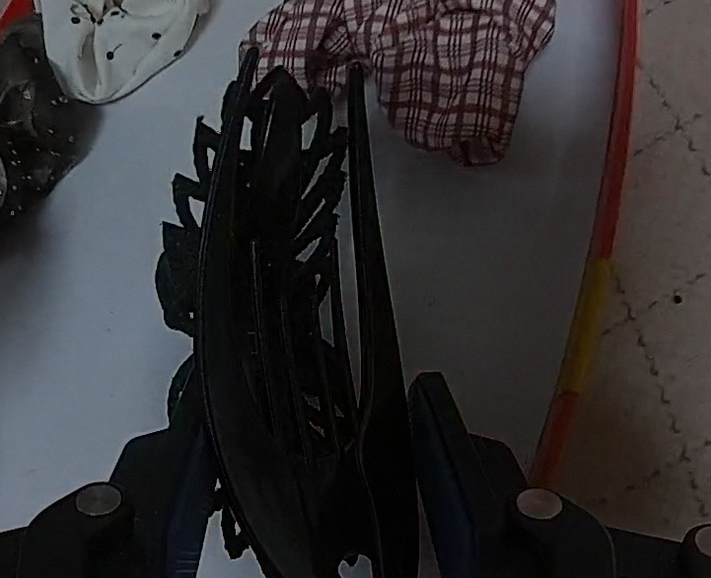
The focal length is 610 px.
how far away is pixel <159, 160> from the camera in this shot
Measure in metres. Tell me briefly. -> It's about 0.189 m away.
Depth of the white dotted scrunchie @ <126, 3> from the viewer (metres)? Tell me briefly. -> It's roughly 0.193 m from the lens.
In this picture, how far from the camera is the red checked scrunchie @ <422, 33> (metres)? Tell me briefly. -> The camera is 0.130 m from the red checked scrunchie @ <422, 33>.
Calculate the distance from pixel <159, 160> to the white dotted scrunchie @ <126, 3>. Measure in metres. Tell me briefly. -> It's about 0.065 m.
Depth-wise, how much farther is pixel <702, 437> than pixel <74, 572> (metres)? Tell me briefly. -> That's about 0.053 m.
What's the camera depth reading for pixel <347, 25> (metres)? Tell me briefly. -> It's about 0.138 m away.
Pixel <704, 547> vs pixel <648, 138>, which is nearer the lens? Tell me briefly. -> pixel <704, 547>
